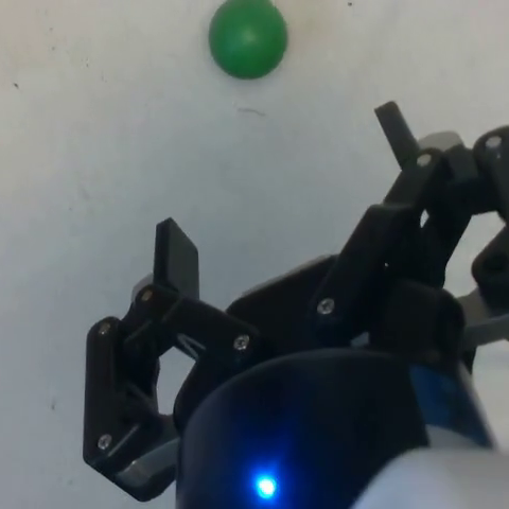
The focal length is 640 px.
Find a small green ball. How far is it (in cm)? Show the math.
Pixel: (248, 36)
Edges: (209, 39), (287, 39)
Size in the image = 287 − 209 = 78 px
Physical size ≈ 4.2 cm
Depth = focal length × physical size / size in the image = 640 × 4.2 / 78 = 34.5 cm
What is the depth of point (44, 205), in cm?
46.1
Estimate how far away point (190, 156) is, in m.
0.432
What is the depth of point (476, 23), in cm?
37.2
